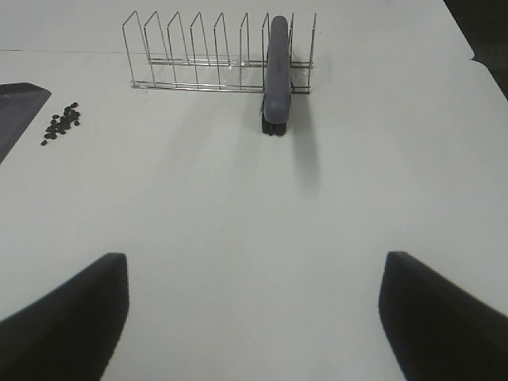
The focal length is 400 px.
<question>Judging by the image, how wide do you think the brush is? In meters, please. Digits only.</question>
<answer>0.031</answer>
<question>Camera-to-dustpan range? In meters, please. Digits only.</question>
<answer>0.622</answer>
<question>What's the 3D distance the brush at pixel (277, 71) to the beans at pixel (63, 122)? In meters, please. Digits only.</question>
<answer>0.332</answer>
